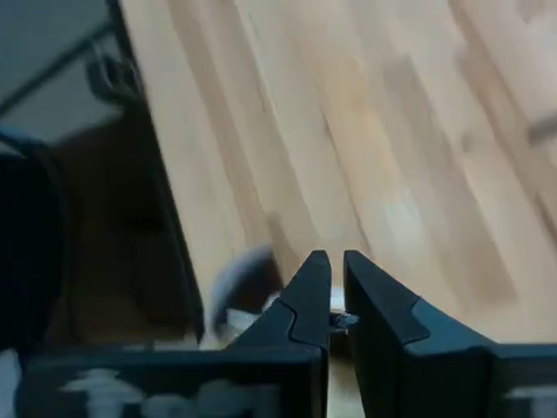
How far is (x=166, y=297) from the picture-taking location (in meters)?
0.655

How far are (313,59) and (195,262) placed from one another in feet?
0.771

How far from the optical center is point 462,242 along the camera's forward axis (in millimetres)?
287

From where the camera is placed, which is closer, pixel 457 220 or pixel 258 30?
pixel 457 220

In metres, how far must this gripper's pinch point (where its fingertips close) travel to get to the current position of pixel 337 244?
0.228

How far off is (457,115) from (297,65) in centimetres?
15.6

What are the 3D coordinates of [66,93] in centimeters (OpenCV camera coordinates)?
(-96.9, -53.1, 179.7)

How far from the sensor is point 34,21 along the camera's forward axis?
6.402 feet

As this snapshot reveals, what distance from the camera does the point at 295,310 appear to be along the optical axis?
0.230ft

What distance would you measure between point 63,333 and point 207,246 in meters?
0.448

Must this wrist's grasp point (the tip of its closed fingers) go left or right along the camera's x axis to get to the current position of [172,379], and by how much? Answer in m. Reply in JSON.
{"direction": "left", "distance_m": 0.028}

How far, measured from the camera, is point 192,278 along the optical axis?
40.1 centimetres

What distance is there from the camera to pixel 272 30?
0.377 meters

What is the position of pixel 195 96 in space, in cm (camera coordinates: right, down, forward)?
(-8.9, -12.1, 41.5)

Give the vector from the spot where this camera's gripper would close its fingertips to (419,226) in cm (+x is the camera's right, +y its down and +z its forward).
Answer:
(9.7, -0.3, 19.4)

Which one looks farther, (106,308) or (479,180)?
(106,308)

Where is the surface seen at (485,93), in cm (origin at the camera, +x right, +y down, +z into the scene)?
(16.4, -9.2, 28.6)

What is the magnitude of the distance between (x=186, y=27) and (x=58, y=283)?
0.488m

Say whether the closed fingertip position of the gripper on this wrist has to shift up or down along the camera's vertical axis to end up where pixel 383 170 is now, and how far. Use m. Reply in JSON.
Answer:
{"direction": "up", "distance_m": 0.051}

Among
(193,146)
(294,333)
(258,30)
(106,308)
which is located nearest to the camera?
(294,333)

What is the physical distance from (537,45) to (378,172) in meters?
0.153

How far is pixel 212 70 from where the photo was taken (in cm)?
40.7

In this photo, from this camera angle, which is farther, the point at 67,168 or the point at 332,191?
the point at 67,168

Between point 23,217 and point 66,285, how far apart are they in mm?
135

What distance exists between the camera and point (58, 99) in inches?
71.63

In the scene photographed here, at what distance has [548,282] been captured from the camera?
259 millimetres

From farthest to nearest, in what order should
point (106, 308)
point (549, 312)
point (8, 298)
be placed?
1. point (106, 308)
2. point (8, 298)
3. point (549, 312)
